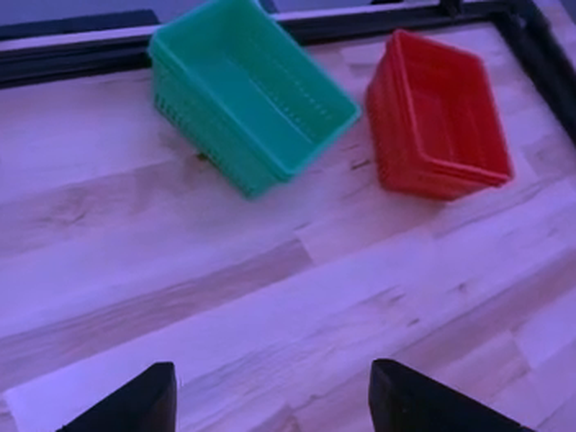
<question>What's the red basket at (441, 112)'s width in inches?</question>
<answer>5.1</answer>
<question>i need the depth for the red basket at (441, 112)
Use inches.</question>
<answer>23.1</answer>
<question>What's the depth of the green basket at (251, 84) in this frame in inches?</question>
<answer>19.7</answer>
